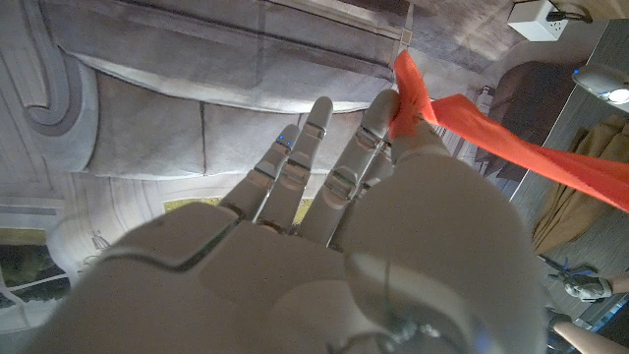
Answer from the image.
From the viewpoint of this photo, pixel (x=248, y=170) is 50.2cm away.
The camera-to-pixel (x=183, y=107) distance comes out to 39.0cm.
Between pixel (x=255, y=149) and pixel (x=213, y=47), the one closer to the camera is pixel (x=213, y=47).
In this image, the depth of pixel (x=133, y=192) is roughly 42.1cm.
